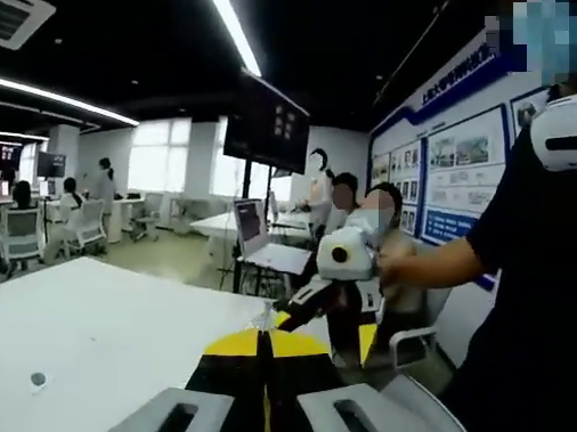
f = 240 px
Q: Nearer to camera: the laptop at pixel [251, 226], or the white table at pixel [88, 331]?
A: the white table
Q: Which object lies further away from the lens, the hanging screen at pixel [266, 125] or point [211, 317]?
A: the hanging screen at pixel [266, 125]
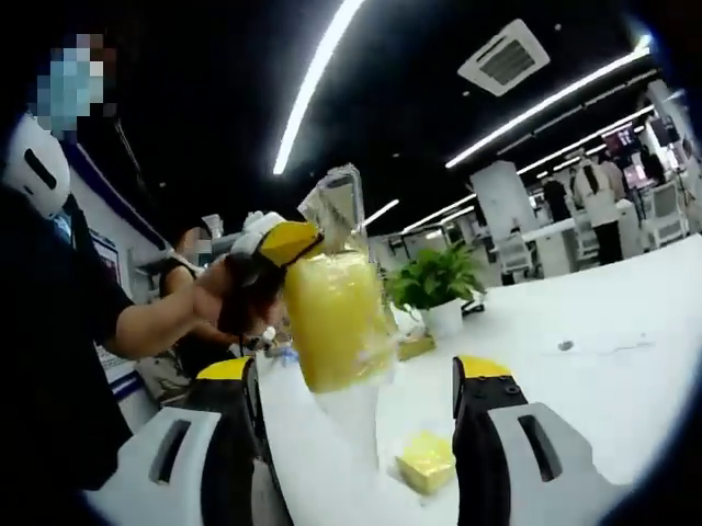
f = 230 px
Q: Nearer to camera: the potted plant at pixel [439, 287], or the yellow silicone block at pixel [335, 320]?
A: the yellow silicone block
Q: Which object lies further away from the lens, point [487, 123] or point [544, 214]?
A: point [544, 214]
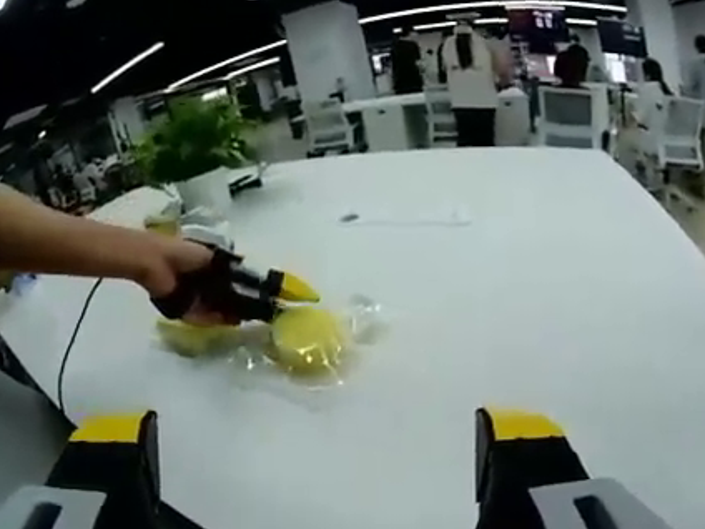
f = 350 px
Q: Nearer to camera: the round block at pixel [313, 340], or the potted plant at pixel [188, 133]?
A: the round block
Q: Which object lies further away from the lens, point [338, 25] or point [496, 55]?
A: point [338, 25]
